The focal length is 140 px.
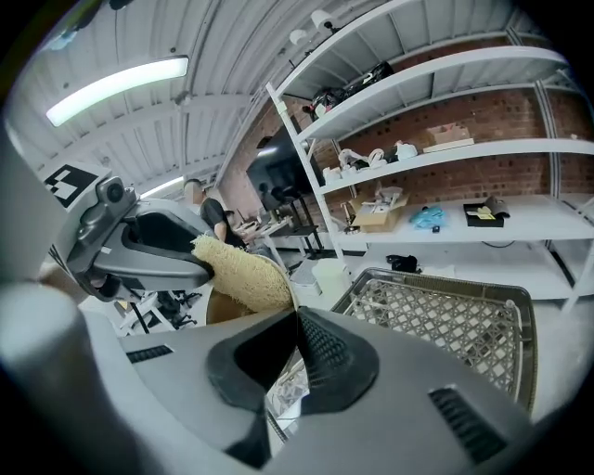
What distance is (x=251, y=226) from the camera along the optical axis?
239.6 cm

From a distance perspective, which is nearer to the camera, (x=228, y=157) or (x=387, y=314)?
(x=387, y=314)

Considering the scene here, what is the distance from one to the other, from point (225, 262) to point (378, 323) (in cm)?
44.4

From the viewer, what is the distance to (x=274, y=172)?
1.470m

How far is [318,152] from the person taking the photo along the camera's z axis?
1.471 m

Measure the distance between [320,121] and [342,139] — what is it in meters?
0.608

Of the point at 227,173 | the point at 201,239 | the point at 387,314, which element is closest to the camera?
the point at 201,239

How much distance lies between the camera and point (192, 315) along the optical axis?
1.895 metres

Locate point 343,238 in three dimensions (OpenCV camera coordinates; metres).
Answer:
(0.355, 0.009, 1.060)

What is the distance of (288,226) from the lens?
2312 millimetres

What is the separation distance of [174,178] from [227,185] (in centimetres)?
152.1

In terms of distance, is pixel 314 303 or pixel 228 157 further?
pixel 228 157

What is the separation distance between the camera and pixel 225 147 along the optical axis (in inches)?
111.26

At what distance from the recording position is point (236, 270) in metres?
0.098

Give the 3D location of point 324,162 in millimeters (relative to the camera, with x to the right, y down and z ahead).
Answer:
(300, -861, 1486)

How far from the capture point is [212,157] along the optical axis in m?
2.935

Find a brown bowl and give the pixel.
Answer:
(227,314)

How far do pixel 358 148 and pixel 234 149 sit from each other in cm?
259.6
